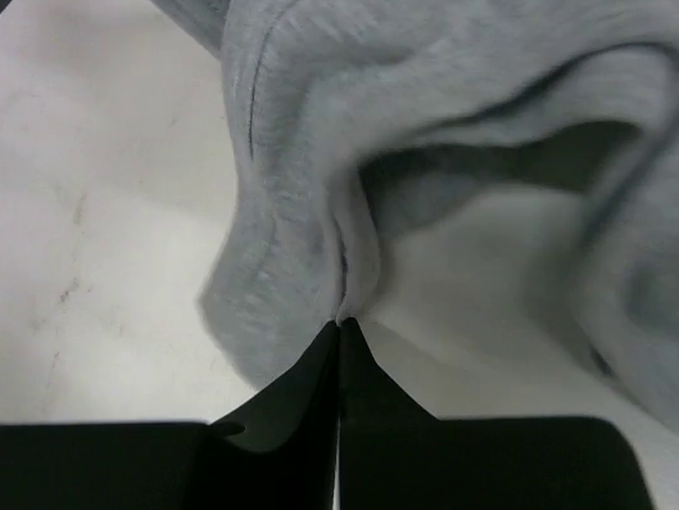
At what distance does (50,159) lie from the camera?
0.261 meters

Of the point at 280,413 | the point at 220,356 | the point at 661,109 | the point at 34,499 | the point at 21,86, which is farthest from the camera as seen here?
the point at 21,86

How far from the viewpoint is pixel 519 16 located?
0.107m

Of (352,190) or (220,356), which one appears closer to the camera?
(352,190)

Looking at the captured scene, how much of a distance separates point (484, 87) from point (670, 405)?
8.1 cm

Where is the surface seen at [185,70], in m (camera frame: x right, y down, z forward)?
(-0.060, -0.072, 0.199)

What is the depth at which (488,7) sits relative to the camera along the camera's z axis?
0.108 metres

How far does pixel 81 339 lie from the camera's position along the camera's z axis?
255 millimetres

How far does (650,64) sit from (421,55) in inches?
1.89

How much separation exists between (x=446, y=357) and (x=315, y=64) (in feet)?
0.280

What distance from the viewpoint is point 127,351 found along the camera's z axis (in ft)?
0.760

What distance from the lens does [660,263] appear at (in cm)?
10.4

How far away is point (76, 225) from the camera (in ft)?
0.824

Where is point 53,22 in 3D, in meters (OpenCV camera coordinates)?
(-0.140, -0.114, 0.253)

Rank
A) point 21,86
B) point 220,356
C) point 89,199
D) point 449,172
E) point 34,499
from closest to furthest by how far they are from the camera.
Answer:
point 34,499, point 449,172, point 220,356, point 89,199, point 21,86

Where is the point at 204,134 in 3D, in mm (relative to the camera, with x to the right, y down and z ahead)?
(-51, -46, 194)

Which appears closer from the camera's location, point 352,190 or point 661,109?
point 661,109

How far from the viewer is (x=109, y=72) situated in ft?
0.747

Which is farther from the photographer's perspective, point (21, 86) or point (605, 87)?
point (21, 86)

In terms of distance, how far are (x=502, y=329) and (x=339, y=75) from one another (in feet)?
0.253

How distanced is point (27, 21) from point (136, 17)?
9.6cm

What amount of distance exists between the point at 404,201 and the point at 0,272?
0.271m

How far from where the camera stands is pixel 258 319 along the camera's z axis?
0.579 ft
